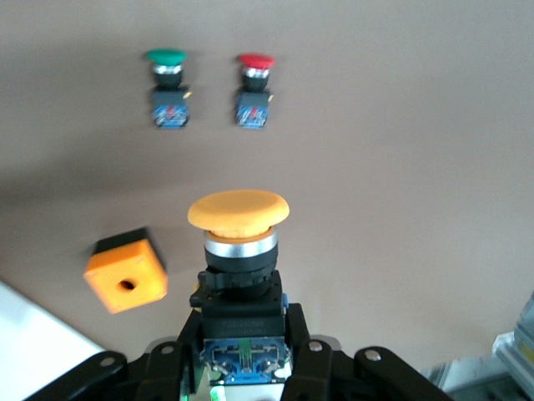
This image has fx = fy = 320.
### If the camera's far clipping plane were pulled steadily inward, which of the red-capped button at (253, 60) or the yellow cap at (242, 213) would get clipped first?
the red-capped button

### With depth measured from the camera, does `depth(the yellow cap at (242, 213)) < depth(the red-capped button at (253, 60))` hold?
yes

